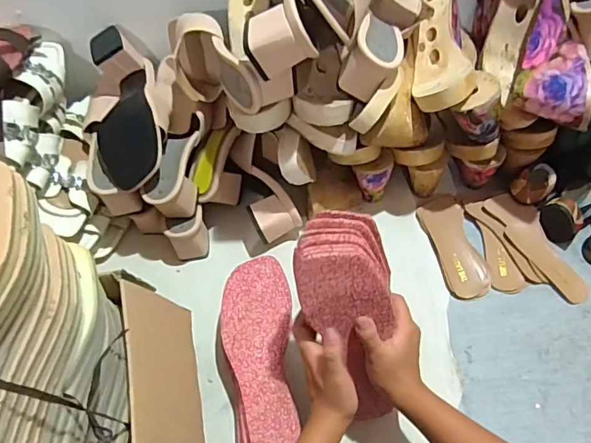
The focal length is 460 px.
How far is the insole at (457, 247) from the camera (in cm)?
69.2
